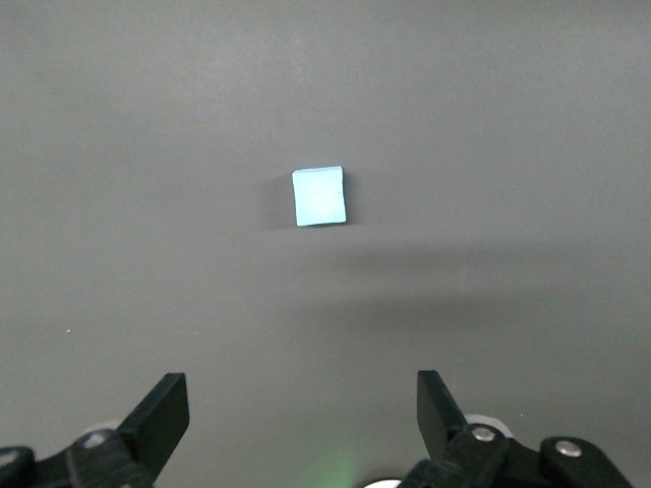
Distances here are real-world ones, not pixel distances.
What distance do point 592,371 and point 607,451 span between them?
0.15 m

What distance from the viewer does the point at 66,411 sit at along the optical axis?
0.60 meters

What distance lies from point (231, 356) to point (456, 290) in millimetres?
335

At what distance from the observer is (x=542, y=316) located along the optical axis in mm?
556

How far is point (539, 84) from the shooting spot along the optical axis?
18.94 inches

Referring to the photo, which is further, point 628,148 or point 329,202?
point 628,148

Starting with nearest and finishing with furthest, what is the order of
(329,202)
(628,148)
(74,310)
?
(329,202) → (628,148) → (74,310)

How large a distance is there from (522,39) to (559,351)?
426 mm

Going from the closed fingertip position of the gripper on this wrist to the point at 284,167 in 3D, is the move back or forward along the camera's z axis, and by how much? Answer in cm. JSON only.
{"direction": "forward", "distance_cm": 34.4}

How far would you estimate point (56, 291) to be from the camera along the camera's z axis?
1.804 ft

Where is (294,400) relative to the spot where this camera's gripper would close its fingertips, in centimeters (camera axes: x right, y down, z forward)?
(-4.1, 16.5, 42.6)

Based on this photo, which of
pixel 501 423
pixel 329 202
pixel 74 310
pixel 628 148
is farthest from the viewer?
pixel 501 423

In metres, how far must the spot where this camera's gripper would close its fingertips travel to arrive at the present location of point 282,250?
0.38

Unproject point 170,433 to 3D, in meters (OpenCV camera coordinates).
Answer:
(-0.055, 0.065, 0.137)

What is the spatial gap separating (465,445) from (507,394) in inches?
22.15

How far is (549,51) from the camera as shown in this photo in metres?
0.47

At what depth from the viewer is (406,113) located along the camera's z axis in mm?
490

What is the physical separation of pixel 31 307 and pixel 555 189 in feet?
2.43

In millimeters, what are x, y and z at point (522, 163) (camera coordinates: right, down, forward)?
(249, -110, 504)

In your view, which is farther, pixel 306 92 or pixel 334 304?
pixel 334 304

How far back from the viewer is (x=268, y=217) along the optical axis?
524 millimetres

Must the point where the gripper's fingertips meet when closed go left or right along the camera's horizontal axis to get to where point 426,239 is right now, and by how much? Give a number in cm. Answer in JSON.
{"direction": "right", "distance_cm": 14.2}

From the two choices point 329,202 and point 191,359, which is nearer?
point 329,202

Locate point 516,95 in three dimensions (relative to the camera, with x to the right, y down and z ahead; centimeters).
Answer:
(23.2, -19.0, 48.4)

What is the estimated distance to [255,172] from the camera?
20.07 inches

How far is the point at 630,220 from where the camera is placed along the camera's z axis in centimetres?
52.1

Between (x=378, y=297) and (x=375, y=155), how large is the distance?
19.3 cm
